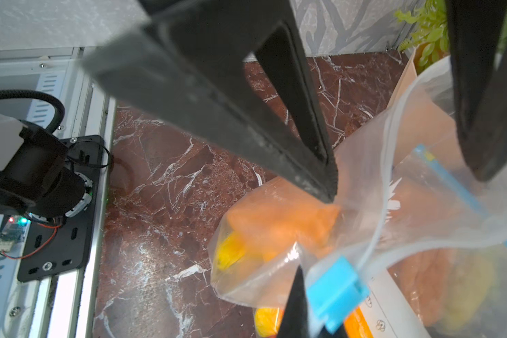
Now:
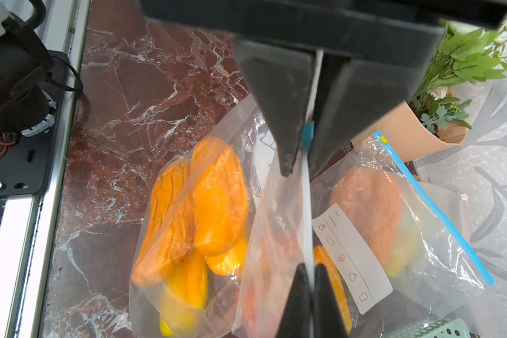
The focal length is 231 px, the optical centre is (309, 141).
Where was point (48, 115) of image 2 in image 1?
[84, 195]
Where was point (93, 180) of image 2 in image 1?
[123, 247]
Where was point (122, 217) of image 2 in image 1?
[149, 279]
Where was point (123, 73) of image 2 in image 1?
[146, 139]
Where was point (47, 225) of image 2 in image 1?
[88, 296]
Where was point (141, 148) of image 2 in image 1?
[163, 208]
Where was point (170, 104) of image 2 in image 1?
[187, 158]
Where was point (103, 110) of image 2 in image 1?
[131, 178]
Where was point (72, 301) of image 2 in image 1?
out of view
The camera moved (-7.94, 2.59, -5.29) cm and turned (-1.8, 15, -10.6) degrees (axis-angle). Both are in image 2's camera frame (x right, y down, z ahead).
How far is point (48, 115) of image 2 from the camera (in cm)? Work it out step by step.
Same point in image 1: (84, 195)
Lens distortion: small
Without the rotation = (84, 195) rotated by (1.8, -15, 10.6) degrees = (-87, 142)
Parallax in x = -87 − 48 = -135 px
Pixels from centre = -87 − 309 = -396 px
Depth = (focal length × move right − pixels from centre × move ahead) ÷ parallax = (231 × (-7.94) − (-396) × (-5.29)) ÷ (-135) = (-1834.14 − 2094.84) ÷ (-135) = -3928.98 ÷ (-135) = 29.1 cm
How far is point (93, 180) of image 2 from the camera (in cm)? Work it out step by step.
Same point in image 1: (123, 247)
Lens distortion: small, but non-square pixels can throw off triangulation
Depth by eye ≈ 30.8 cm
